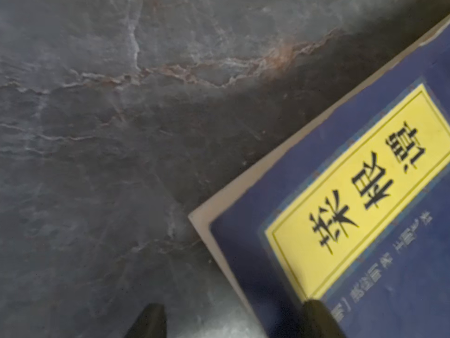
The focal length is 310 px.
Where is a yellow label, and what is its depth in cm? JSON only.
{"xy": [335, 218], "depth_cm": 10.8}
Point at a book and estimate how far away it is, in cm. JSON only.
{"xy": [431, 212], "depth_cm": 12.1}
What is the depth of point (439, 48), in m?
0.135
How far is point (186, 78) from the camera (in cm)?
12.8
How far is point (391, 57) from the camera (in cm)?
15.9
